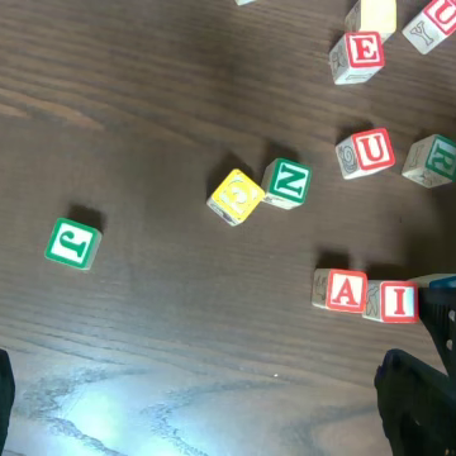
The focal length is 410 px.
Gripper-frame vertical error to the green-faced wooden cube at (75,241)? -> It's 6 cm down.
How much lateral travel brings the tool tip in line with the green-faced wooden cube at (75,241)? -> Should be 8 cm left.
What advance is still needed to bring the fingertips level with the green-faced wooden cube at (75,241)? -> The green-faced wooden cube at (75,241): 19 cm.
